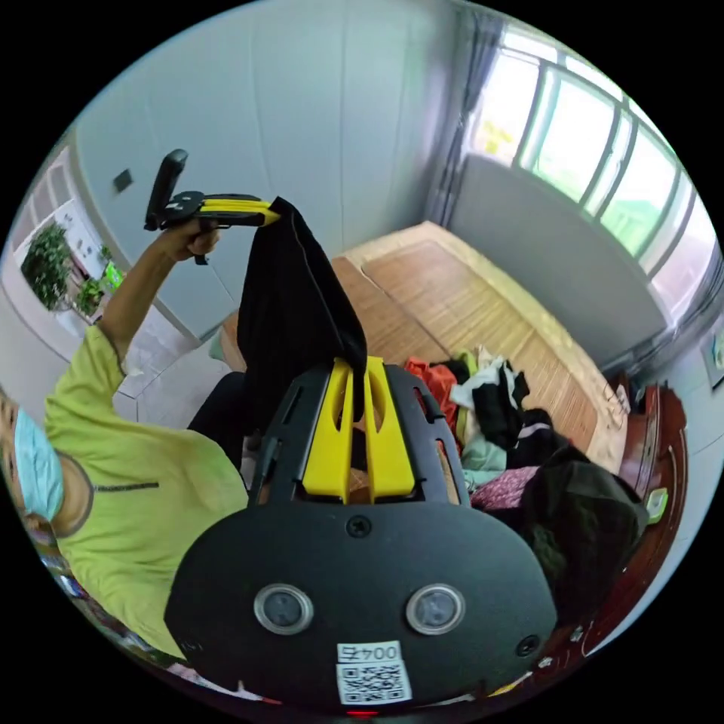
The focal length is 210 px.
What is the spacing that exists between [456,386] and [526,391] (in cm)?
49.1

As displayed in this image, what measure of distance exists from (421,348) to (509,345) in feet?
2.411

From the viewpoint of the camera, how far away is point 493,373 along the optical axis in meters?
1.116

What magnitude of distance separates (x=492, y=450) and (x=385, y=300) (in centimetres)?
114.6

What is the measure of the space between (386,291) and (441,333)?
0.498 meters

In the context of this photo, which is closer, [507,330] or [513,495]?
[513,495]

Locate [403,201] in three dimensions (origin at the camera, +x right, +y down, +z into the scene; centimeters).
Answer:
(54.7, -232.3, 235.0)

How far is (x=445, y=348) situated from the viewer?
1.298m

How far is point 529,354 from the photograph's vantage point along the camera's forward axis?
133.1 cm

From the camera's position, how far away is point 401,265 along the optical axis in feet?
5.234

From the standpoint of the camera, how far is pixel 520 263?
2.081 metres

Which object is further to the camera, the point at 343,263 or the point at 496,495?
the point at 343,263

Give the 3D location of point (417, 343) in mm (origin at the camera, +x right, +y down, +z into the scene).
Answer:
(335, -166, 1300)

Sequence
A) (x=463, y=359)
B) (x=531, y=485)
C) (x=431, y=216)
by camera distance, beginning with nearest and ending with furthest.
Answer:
(x=531, y=485) < (x=463, y=359) < (x=431, y=216)

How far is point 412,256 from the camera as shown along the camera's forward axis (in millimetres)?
1663

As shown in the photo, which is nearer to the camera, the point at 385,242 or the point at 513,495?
the point at 513,495

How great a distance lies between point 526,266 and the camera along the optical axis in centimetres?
203.5

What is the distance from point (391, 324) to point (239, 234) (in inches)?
62.43

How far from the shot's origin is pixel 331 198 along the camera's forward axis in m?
1.770

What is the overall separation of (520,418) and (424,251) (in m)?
1.585

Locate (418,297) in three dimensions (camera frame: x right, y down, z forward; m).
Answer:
(0.400, -0.530, 1.464)

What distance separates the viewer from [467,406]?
99.6cm

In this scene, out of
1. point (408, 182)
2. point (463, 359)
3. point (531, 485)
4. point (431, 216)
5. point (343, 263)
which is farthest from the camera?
point (431, 216)
